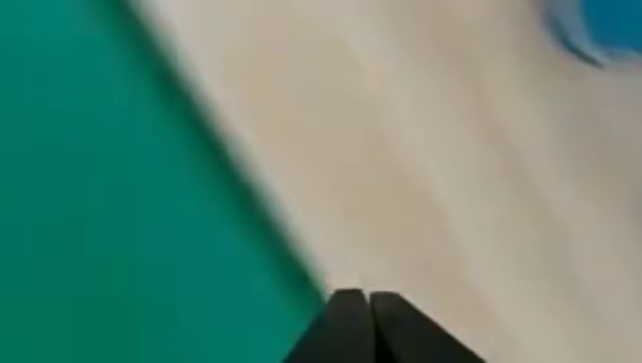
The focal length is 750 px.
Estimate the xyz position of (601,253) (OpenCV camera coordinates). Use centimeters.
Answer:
(9.7, 2.5, 26.1)

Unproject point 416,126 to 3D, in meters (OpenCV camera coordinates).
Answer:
(0.030, -0.017, 0.236)

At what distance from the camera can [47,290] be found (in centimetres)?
25.0

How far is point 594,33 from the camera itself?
22.8 cm

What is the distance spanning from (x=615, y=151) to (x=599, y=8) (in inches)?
2.28

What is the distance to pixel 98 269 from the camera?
0.255m

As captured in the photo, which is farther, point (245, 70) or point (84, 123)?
point (84, 123)

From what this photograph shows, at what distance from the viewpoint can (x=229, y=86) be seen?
0.708ft

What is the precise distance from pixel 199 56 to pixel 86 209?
0.075 metres

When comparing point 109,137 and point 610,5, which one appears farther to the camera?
point 109,137

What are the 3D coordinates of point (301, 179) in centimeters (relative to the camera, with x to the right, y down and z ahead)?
(-0.6, -0.1, 22.6)

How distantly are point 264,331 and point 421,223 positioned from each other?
0.078 m

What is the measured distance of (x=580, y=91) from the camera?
252mm

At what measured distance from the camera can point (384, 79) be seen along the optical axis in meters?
0.231

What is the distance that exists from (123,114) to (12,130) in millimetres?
36

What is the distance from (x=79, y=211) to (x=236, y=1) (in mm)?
92

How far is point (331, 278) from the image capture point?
231 millimetres

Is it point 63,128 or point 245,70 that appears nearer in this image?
point 245,70

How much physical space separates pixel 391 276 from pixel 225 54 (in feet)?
0.283

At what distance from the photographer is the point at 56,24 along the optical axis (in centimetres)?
24.1

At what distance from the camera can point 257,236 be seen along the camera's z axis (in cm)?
27.2
